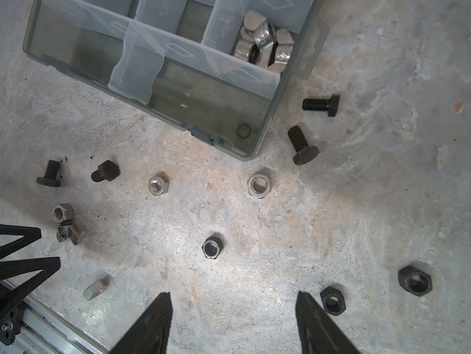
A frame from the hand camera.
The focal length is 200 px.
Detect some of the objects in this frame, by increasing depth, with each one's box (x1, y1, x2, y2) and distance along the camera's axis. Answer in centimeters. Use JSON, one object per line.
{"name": "black hex nut", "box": [398, 265, 432, 297], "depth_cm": 18.1}
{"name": "black hex bolt", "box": [302, 94, 340, 117], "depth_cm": 18.3}
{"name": "black hex bolt", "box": [288, 125, 319, 165], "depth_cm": 18.6}
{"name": "black hex nut", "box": [320, 286, 346, 316], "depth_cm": 20.4}
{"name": "black hex nut", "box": [202, 236, 223, 259], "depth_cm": 23.0}
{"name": "clear plastic organizer box", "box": [24, 0, 328, 160], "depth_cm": 23.7}
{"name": "black hex bolt", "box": [91, 160, 120, 182], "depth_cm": 25.0}
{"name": "black hex bolt", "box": [36, 160, 61, 187], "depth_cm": 27.7}

